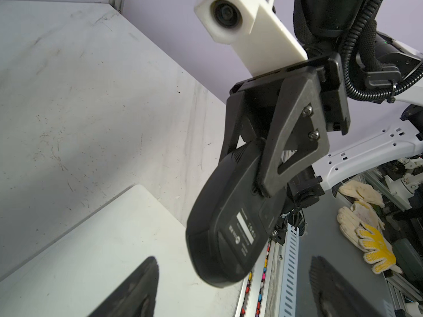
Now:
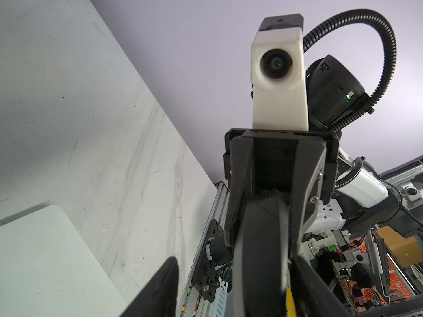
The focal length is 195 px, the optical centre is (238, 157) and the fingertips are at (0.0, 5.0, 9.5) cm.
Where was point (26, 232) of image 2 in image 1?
[125, 204]
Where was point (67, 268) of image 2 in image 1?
[156, 225]
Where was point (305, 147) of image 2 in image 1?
[287, 85]
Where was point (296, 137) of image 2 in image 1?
[283, 75]
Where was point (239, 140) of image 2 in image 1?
[233, 97]
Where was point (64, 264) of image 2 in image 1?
[154, 222]
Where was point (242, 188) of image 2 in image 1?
[229, 143]
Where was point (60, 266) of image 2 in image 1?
[151, 224]
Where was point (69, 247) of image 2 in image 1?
[154, 211]
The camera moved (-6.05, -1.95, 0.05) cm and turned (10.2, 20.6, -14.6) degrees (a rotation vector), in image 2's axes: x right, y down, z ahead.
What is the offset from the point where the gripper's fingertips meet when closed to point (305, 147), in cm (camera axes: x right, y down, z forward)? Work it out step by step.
Match in image 1: (287, 85)
Lens distortion: small
With the camera's turn undone = (287, 85) rotated by (-10.2, -20.6, 14.6) degrees = (227, 129)
Parallax in x = 227 - 305 = -78 px
Pixels from centre = 227 - 238 = -11 px
Depth = (focal length * move right - pixels from centre * move ahead) / parallax = (195 * (-6.05) - (-11) * 0.05) / (-78) = (-1179.75 - (-0.55)) / (-78) = -1179.2 / (-78) = 15.1 cm
Right of the camera = (x - centre x) * depth / focal length = (305 - 238) * 15.1 / 195 = 5.2 cm
Down from the camera = (y - centre y) * depth / focal length = (147 - 157) * 15.1 / 195 = -0.8 cm
From the fingertips = (right, down, depth) - fingertips = (5.2, -0.8, 15.1) - (0.0, 5.0, 9.5) = (5.2, -5.8, 5.6) cm
Is that point where the fingertips would close? no
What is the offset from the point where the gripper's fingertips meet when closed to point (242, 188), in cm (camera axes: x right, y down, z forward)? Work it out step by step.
Match in image 1: (229, 143)
Lens distortion: small
With the camera's turn undone = (229, 143) rotated by (-10.2, -20.6, 14.6) degrees = (154, 167)
Parallax in x = 154 - 242 = -88 px
Pixels from centre = 154 - 238 = -84 px
Depth = (focal length * move right - pixels from centre * move ahead) / parallax = (195 * (-6.05) - (-84) * 0.05) / (-88) = (-1179.75 - (-4.2)) / (-88) = -1175.55 / (-88) = 13.4 cm
Right of the camera = (x - centre x) * depth / focal length = (242 - 238) * 13.4 / 195 = 0.3 cm
Down from the camera = (y - centre y) * depth / focal length = (188 - 157) * 13.4 / 195 = 2.1 cm
From the fingertips = (right, down, depth) - fingertips = (0.3, 2.1, 13.4) - (0.0, 5.0, 9.5) = (0.3, -2.9, 3.9) cm
Is that point where the fingertips would close? no
